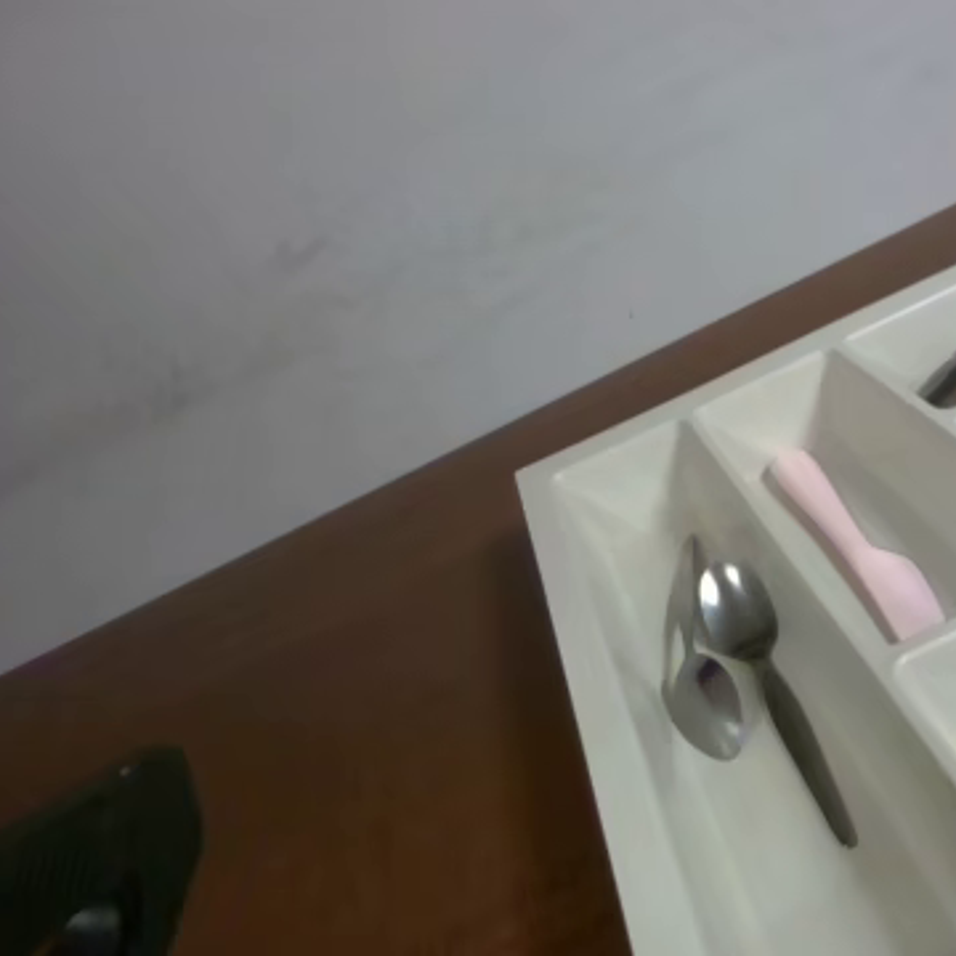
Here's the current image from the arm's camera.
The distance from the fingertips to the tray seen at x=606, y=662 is 20.5 cm.
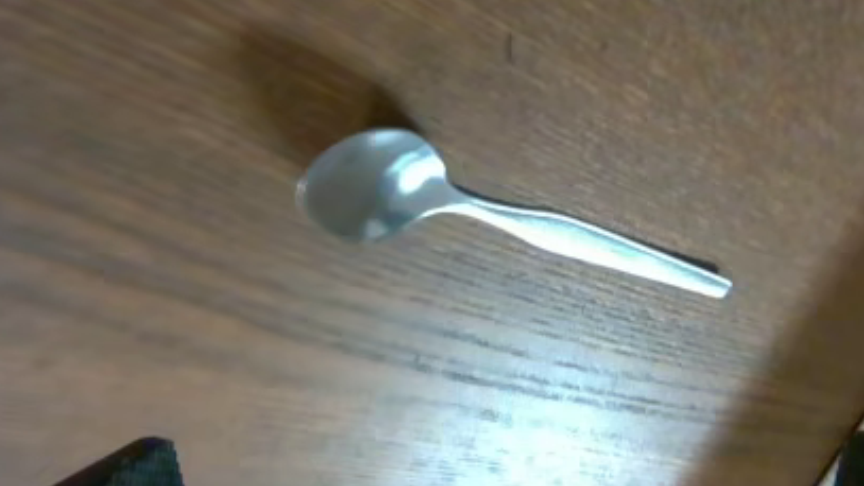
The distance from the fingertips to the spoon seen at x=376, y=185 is 8.1 cm.
